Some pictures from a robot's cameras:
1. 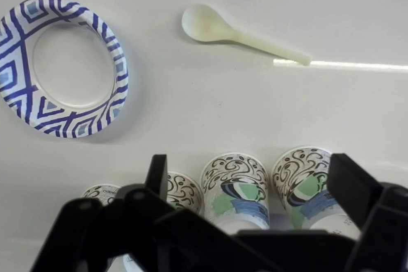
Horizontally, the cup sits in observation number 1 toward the right.
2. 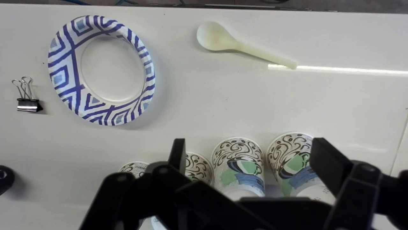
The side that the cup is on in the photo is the right.
